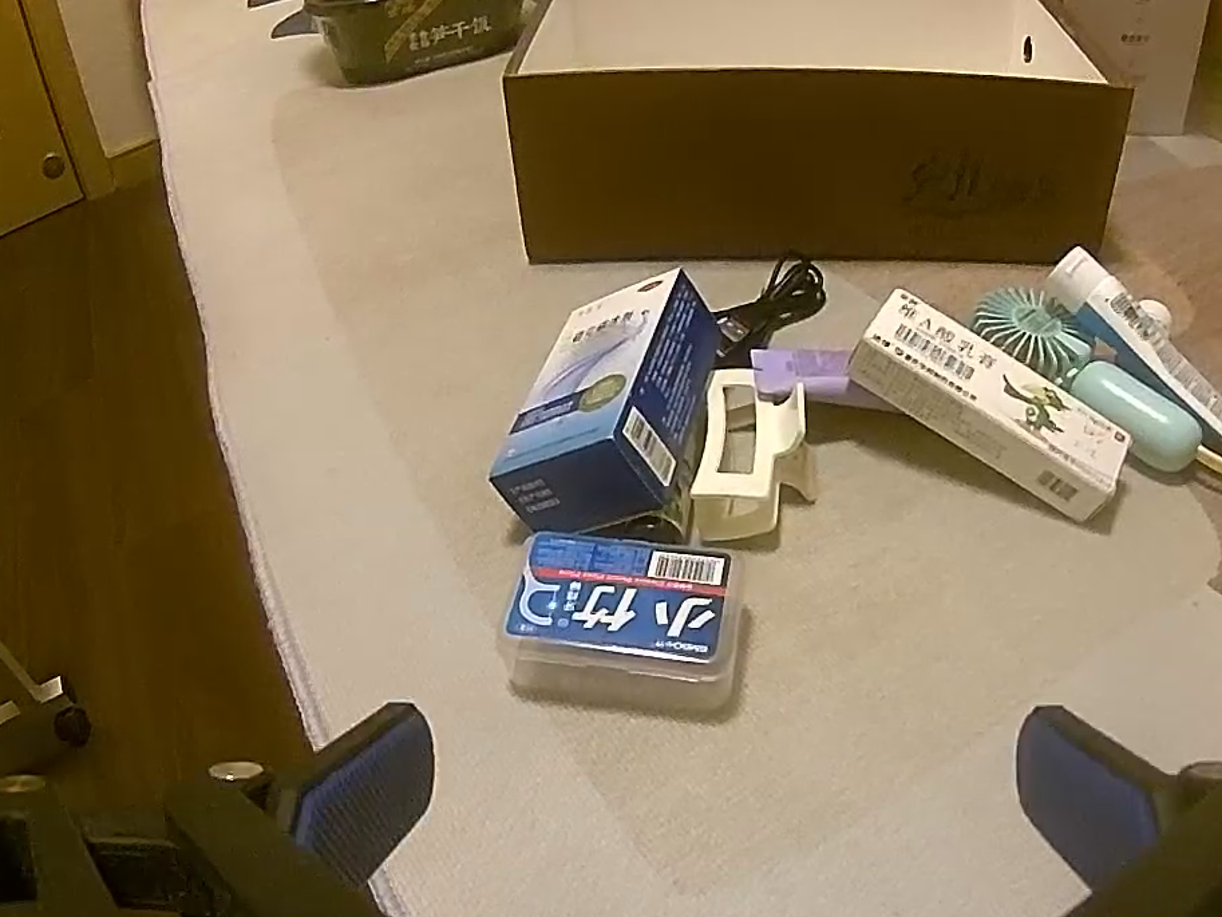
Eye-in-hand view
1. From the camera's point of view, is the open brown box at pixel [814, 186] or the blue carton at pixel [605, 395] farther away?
the open brown box
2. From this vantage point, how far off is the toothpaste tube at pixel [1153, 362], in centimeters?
43.5 cm
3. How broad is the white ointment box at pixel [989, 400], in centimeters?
4.6 cm
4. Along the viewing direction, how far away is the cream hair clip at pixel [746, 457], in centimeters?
43.2 cm
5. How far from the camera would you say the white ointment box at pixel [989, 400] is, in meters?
0.410 m
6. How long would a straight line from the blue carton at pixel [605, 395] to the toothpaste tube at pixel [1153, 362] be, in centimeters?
25.2 cm
